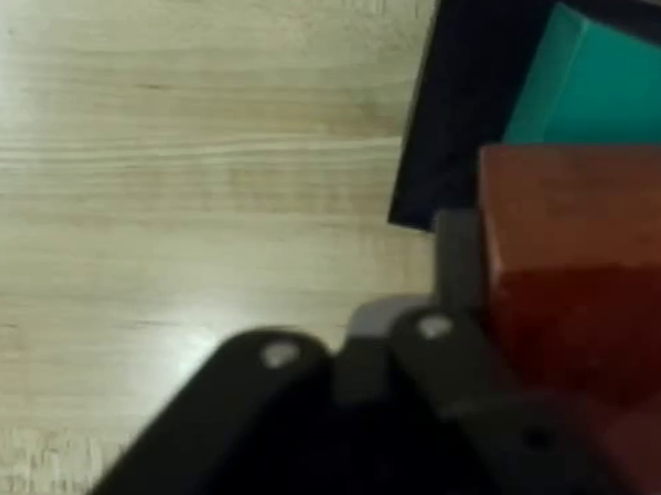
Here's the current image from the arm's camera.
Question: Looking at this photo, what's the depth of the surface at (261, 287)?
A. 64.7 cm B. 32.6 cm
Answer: B

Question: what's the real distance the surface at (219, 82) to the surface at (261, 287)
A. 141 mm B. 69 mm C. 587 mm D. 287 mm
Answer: B

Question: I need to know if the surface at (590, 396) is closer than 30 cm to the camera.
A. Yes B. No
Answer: A

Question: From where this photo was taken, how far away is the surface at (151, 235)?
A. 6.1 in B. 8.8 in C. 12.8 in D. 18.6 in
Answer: C

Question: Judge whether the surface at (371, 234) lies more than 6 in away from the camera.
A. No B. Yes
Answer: B

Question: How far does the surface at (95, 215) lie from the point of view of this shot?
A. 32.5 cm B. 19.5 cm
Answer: A

